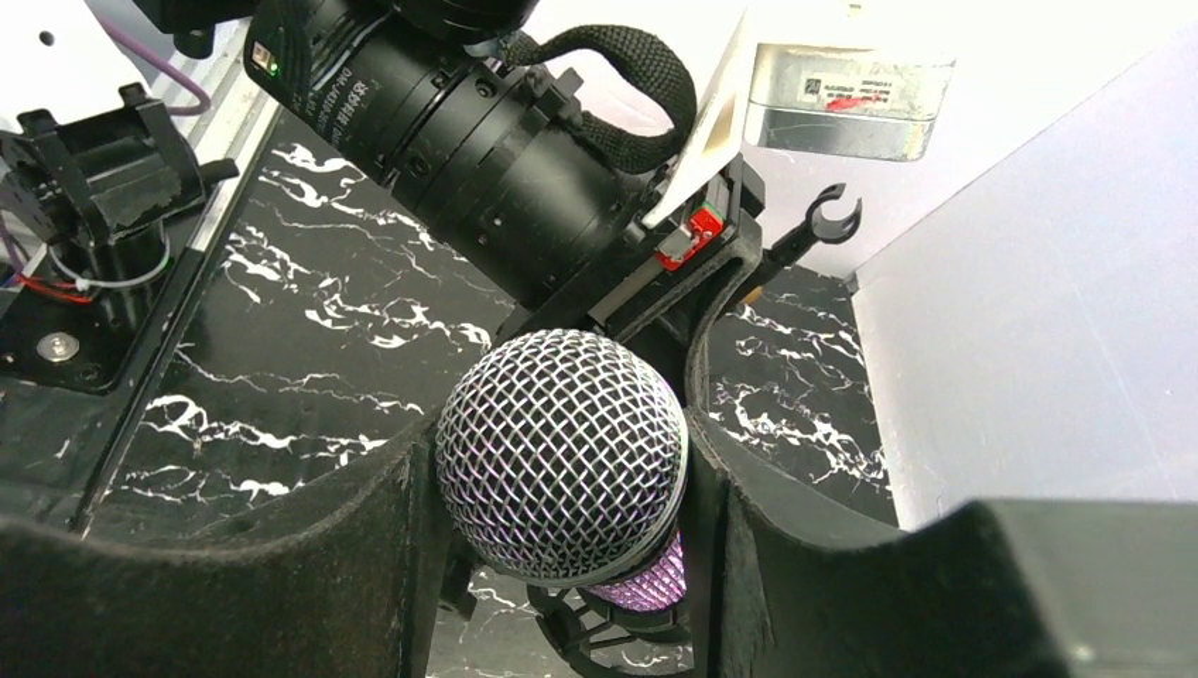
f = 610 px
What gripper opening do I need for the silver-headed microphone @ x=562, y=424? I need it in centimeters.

4.7 centimeters.

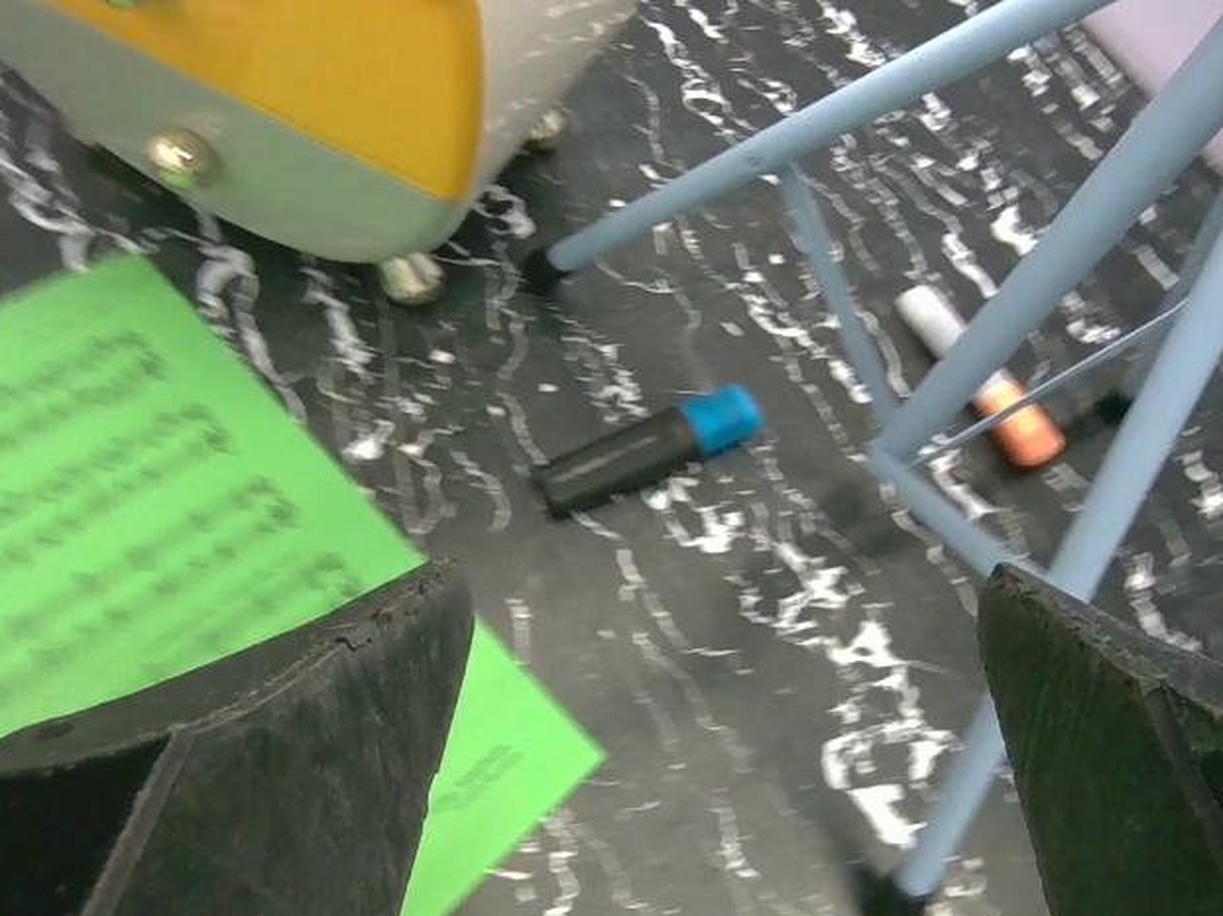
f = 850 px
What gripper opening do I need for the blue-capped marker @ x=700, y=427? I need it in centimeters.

2.8 centimeters.

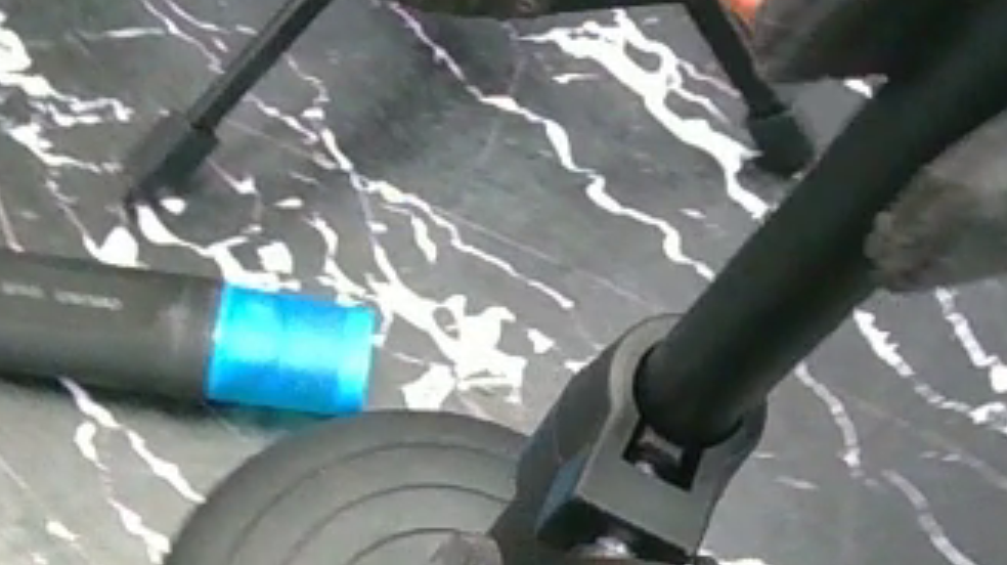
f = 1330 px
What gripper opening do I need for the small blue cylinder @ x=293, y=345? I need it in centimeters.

3.2 centimeters.

